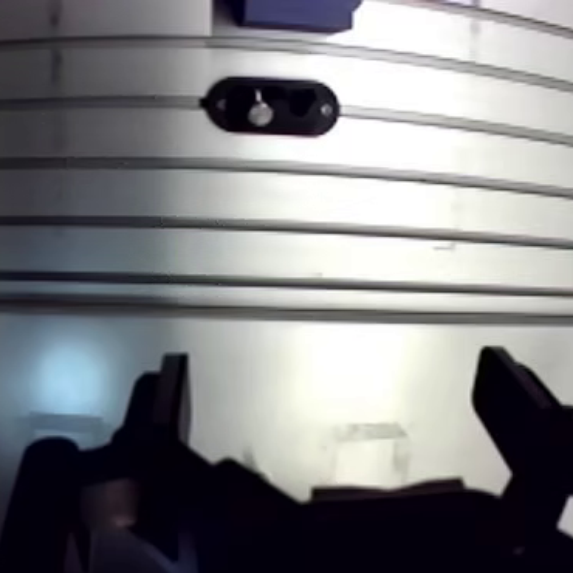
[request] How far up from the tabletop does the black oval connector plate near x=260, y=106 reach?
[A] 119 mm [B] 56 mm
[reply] [B]
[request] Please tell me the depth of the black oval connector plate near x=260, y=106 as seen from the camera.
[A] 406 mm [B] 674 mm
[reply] [A]
